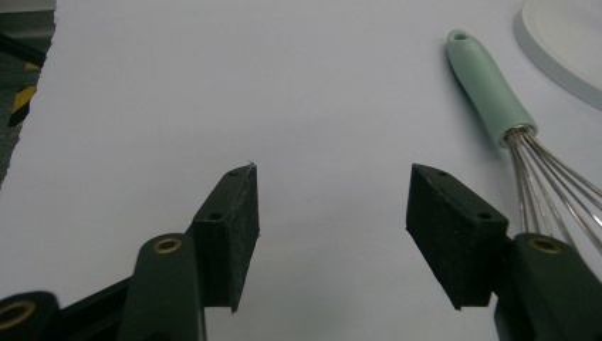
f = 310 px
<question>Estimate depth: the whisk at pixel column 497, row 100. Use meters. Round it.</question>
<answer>~0.19 m</answer>
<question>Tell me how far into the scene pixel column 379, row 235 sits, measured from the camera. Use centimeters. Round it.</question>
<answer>~16 cm</answer>
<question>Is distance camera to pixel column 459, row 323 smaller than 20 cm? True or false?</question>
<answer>True</answer>
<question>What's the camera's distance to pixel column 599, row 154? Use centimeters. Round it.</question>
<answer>~20 cm</answer>
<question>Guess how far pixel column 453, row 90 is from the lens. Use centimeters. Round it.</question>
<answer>~23 cm</answer>
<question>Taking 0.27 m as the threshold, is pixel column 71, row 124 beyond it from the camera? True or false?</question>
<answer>False</answer>
